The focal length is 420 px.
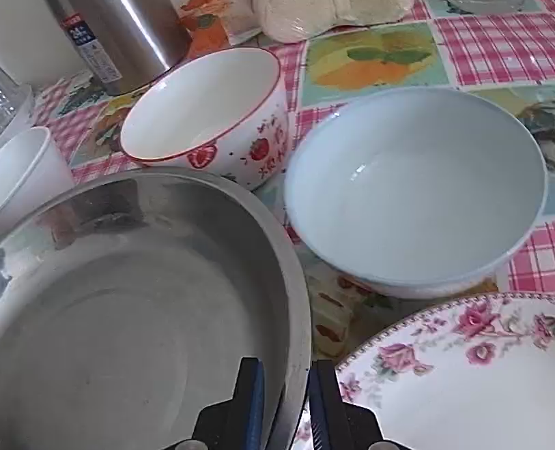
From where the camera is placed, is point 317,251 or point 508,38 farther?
point 508,38

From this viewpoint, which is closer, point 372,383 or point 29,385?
point 372,383

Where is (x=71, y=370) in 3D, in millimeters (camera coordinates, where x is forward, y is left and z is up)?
(188, 107, -73)

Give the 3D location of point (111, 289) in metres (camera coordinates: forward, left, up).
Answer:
(0.211, 0.089, -0.033)

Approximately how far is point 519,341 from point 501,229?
0.155 feet

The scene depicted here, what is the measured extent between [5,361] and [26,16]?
0.606 m

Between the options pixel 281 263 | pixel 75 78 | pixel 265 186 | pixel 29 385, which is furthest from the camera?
pixel 75 78

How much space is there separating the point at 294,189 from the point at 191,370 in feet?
0.295

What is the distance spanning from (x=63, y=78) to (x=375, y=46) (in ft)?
1.770

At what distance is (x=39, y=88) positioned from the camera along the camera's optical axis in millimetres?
645

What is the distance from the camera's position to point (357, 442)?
8.1 centimetres

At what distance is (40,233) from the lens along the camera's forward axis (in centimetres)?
23.3

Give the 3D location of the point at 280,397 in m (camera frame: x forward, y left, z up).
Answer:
(0.118, -0.001, -0.052)

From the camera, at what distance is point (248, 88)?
0.289 m

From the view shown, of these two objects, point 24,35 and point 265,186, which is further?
point 24,35

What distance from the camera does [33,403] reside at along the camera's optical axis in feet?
0.594

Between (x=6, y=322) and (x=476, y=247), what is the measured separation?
0.863 ft

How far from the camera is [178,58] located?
458 millimetres

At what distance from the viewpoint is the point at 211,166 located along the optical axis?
0.232m

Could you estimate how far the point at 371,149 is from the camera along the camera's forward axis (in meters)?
0.213

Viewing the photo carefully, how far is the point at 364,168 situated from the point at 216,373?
124 mm

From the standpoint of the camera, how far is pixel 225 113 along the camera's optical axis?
310 millimetres

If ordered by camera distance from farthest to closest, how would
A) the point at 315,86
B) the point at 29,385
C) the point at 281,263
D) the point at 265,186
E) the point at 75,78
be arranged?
the point at 75,78 → the point at 315,86 → the point at 265,186 → the point at 29,385 → the point at 281,263
